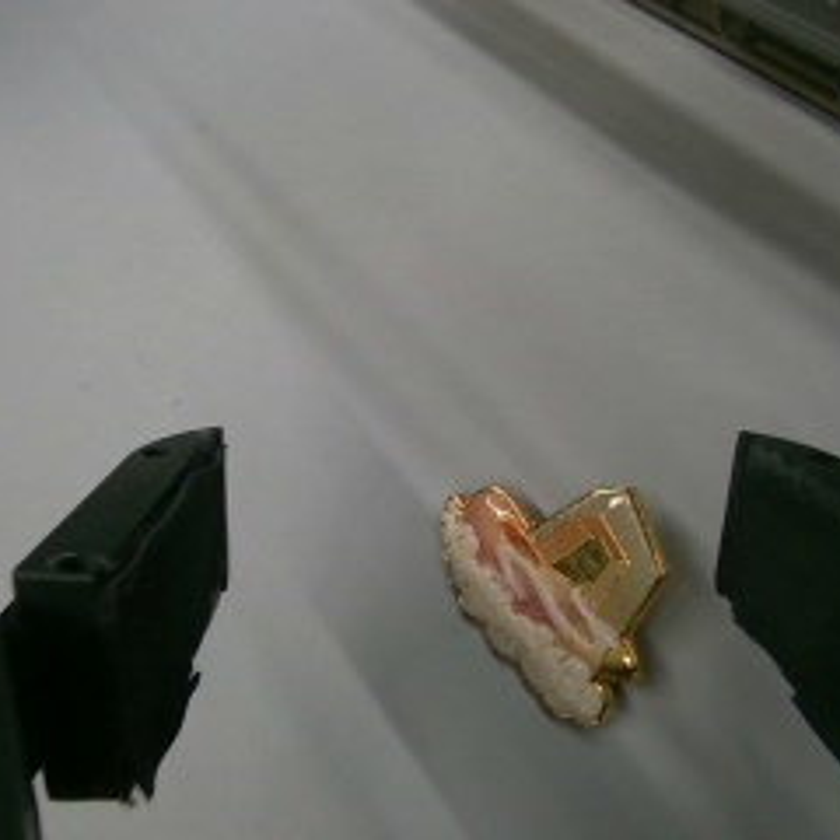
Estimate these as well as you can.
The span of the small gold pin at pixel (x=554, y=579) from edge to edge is 27 mm.
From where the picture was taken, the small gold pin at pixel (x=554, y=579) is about 109 mm away.
